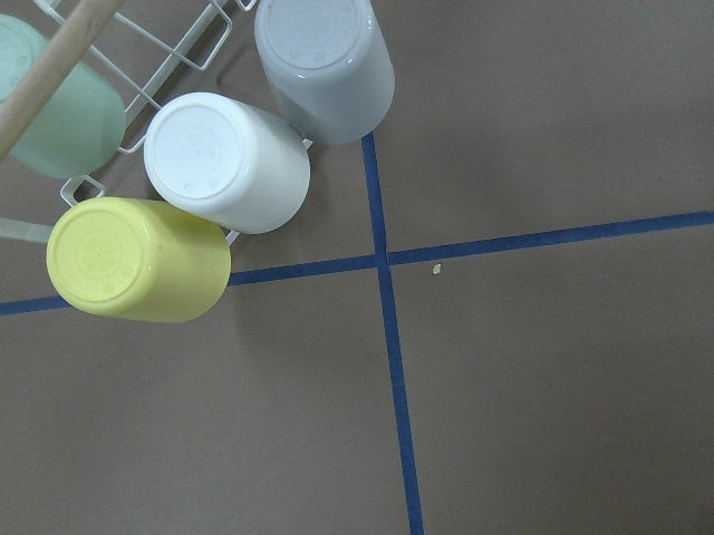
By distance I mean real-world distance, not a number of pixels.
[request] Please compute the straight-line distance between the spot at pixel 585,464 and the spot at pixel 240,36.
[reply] 40.8 cm
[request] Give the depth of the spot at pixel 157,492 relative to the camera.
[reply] 39.9 cm
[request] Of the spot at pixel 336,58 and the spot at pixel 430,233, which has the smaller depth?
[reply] The spot at pixel 336,58
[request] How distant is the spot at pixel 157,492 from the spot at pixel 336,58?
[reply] 34.4 cm
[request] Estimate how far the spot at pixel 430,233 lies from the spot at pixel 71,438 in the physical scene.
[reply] 32.3 cm
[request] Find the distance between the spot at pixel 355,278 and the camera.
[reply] 38.9 cm
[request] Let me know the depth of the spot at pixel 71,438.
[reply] 40.8 cm
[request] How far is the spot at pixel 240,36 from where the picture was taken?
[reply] 40.3 cm
